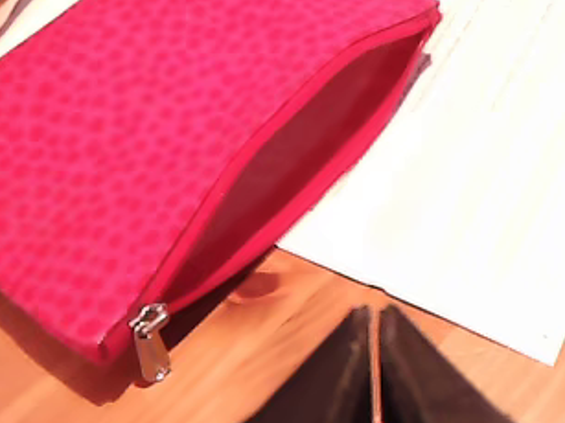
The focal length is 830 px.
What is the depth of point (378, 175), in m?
0.333
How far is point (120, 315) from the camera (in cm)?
26.0
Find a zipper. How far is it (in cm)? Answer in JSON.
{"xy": [146, 326], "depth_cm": 26.2}
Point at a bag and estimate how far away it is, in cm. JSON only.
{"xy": [135, 151], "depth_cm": 29.7}
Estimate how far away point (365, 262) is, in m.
0.307
